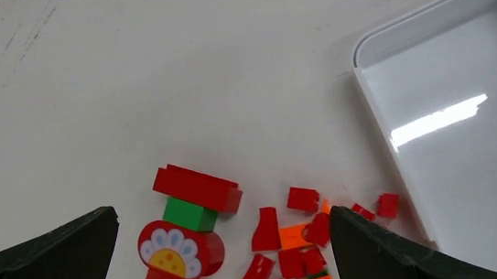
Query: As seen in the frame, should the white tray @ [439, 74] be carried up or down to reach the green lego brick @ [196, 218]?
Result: Down
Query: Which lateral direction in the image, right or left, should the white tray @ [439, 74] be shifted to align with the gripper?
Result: Left
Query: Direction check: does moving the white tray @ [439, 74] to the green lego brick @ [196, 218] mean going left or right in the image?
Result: Left
